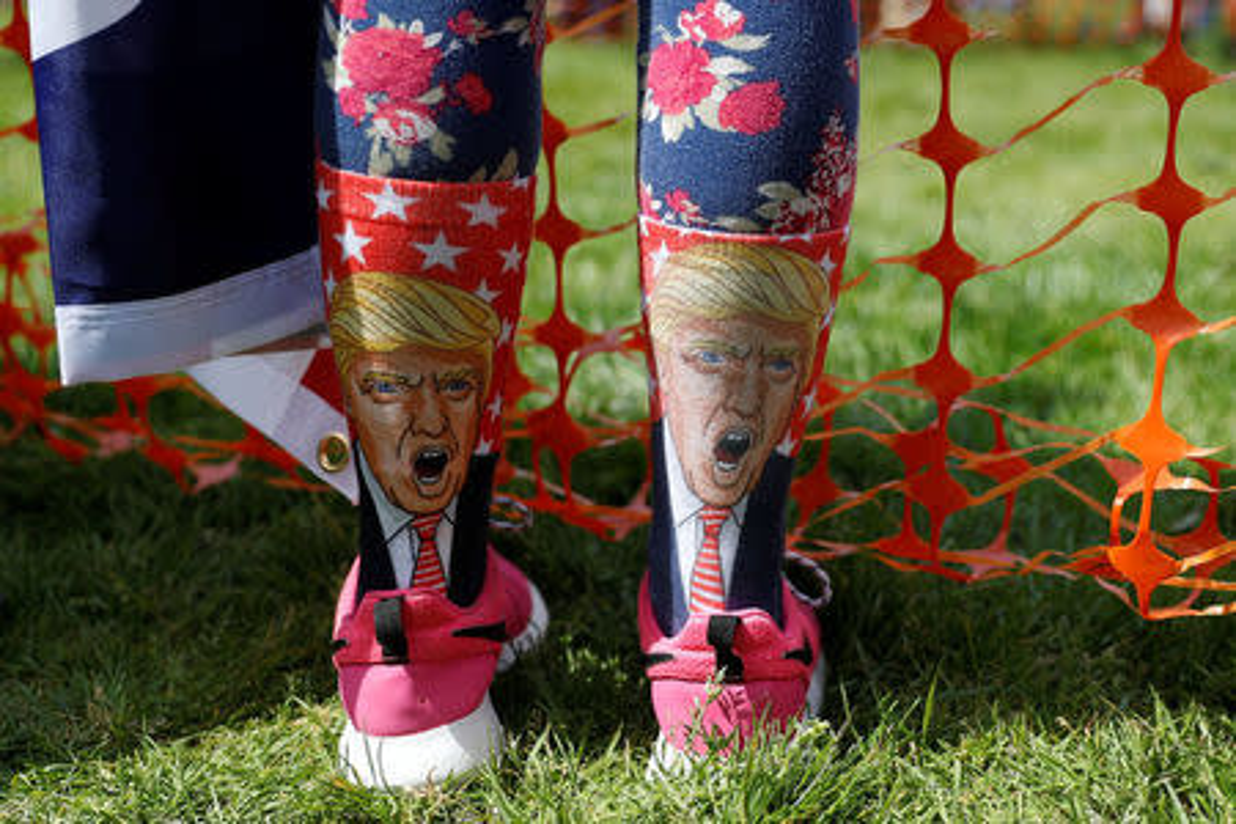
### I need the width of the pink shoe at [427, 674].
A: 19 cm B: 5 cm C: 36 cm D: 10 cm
D

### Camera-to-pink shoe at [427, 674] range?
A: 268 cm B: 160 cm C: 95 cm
C

